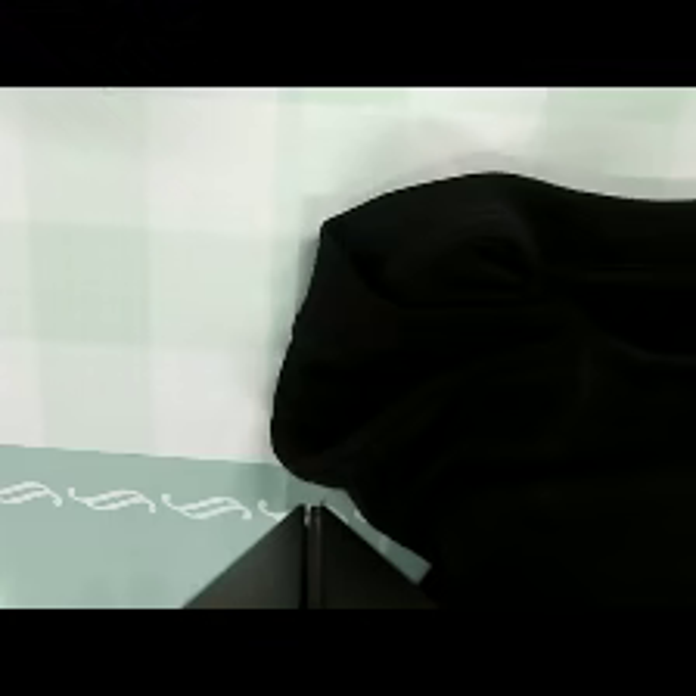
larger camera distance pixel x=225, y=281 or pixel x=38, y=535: Pixel x=38, y=535
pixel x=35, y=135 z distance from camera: 23.2 centimeters
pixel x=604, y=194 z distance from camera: 23.2 centimeters
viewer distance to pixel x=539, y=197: 23.2 centimeters
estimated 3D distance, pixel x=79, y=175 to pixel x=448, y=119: 12.1 centimeters
